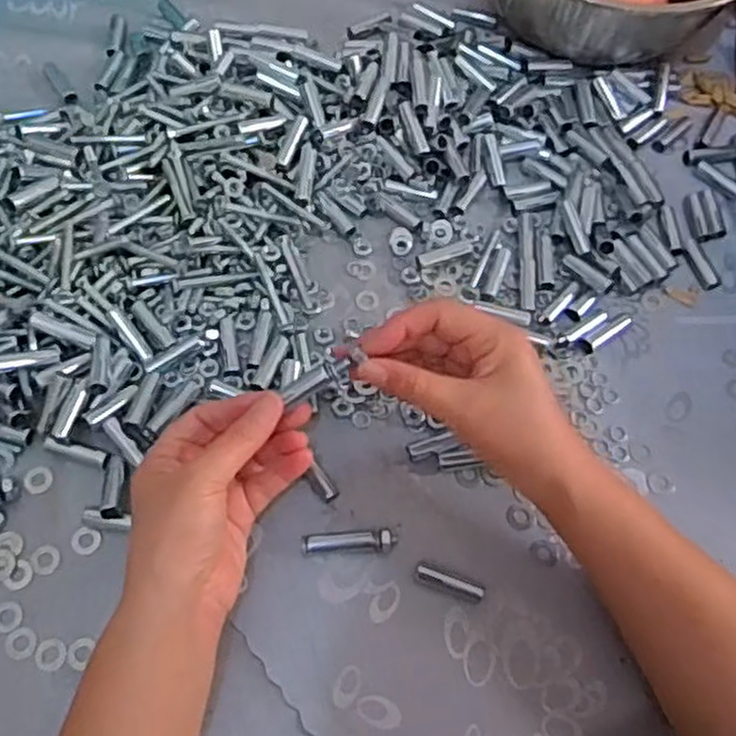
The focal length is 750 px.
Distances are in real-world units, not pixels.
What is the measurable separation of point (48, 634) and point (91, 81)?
16.30 inches

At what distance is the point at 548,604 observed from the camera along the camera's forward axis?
42.8cm

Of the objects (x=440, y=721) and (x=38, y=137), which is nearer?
(x=440, y=721)

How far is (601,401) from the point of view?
0.49 m

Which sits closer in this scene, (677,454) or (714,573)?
(714,573)

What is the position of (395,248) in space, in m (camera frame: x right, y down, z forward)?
(0.020, -0.084, 0.531)

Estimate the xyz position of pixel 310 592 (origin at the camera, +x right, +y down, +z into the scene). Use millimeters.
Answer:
(-33, 127, 419)

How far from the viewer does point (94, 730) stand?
0.32 metres

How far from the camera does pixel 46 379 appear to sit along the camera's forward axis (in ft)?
1.45

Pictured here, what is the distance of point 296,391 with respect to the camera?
1.294 feet

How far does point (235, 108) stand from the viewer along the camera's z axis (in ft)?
1.78

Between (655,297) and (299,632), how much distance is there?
1.090 feet

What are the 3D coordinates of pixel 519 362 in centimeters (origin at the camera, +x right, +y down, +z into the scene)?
(7.5, -0.3, 37.2)

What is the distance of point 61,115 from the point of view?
56.0 centimetres

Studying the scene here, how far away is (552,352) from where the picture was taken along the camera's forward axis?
49.8 cm

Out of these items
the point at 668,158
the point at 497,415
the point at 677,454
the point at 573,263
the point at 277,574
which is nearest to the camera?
the point at 497,415

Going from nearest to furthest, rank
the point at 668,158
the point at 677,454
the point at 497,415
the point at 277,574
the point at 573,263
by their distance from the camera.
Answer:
the point at 497,415 < the point at 277,574 < the point at 677,454 < the point at 573,263 < the point at 668,158

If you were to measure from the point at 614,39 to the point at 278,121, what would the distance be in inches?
10.93

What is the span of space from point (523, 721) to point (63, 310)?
1.189ft

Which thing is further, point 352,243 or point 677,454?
point 352,243

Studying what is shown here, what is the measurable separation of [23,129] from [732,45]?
1.925ft

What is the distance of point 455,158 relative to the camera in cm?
55.3

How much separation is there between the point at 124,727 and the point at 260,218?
327 mm
